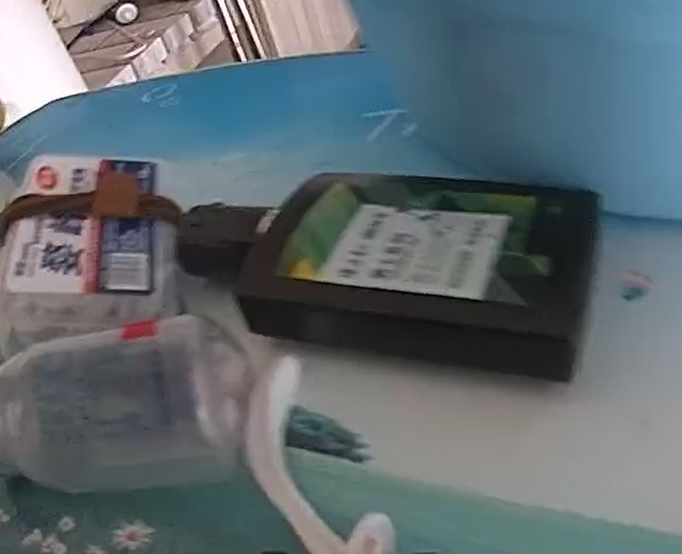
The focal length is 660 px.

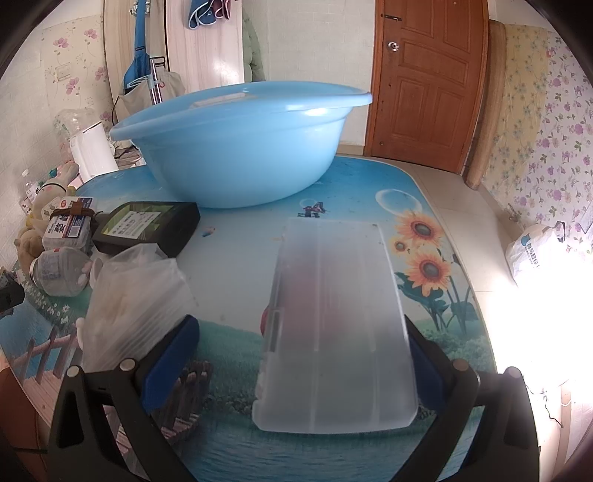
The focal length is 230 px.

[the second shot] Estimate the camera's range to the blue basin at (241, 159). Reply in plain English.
It's about 14.1 centimeters away.

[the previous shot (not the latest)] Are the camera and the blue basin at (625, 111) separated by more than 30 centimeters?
No.

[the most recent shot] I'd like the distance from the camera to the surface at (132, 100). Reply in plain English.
The depth is 57.1 centimeters.

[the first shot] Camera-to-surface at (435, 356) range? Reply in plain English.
That's 15.2 centimeters.

